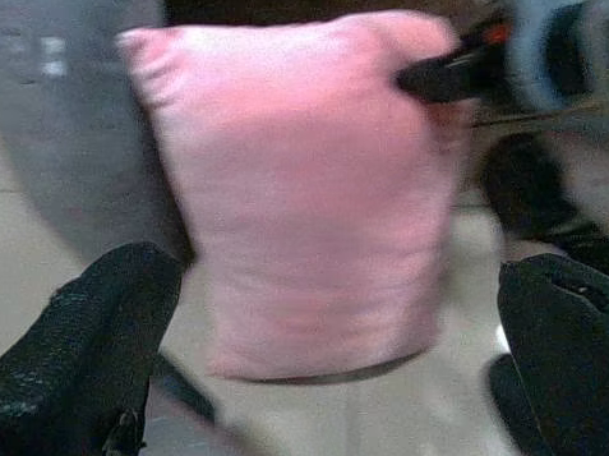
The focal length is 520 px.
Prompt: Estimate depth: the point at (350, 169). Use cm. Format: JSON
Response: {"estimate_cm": 41.0}

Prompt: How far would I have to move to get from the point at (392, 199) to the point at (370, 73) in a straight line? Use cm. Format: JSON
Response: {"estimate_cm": 10.7}

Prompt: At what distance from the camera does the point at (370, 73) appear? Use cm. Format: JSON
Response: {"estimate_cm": 38.4}

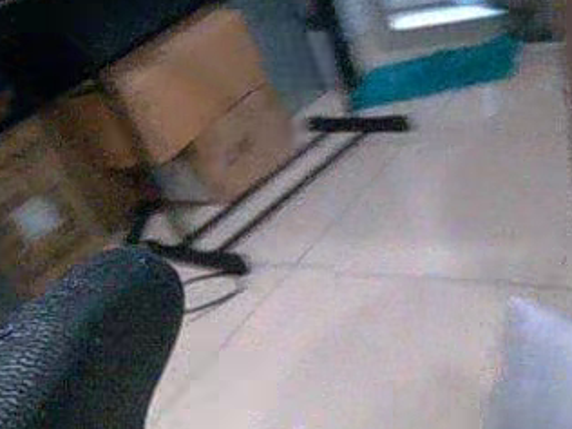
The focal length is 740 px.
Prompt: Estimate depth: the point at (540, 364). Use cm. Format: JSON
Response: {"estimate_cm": 57.2}

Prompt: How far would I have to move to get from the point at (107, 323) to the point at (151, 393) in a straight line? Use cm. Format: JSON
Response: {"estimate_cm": 1.8}

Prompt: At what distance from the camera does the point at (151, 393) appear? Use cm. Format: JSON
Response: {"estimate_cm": 9.0}

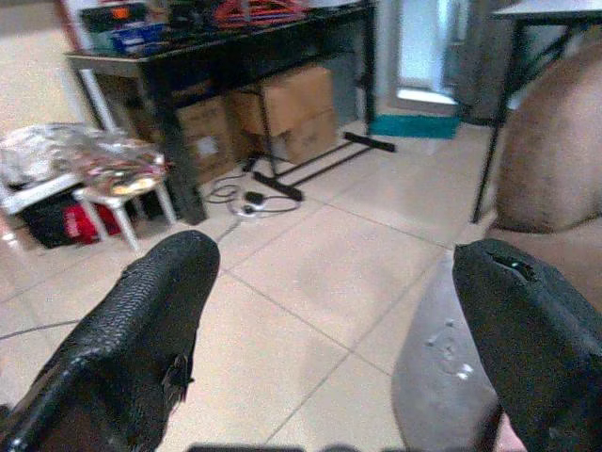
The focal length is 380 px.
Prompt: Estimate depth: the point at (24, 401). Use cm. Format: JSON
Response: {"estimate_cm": 4.8}

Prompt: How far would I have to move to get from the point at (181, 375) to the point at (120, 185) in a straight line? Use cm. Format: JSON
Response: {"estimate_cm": 148.1}

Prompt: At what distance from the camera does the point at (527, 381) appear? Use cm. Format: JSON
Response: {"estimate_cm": 7.1}

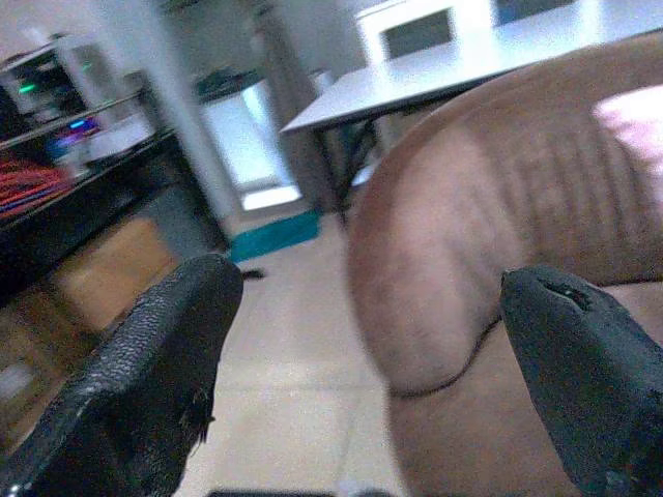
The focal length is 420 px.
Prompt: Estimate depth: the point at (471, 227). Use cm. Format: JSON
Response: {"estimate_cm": 67.8}

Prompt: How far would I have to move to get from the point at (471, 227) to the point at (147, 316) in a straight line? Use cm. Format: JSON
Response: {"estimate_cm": 66.0}

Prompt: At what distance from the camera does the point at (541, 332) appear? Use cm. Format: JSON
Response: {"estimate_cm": 8.3}

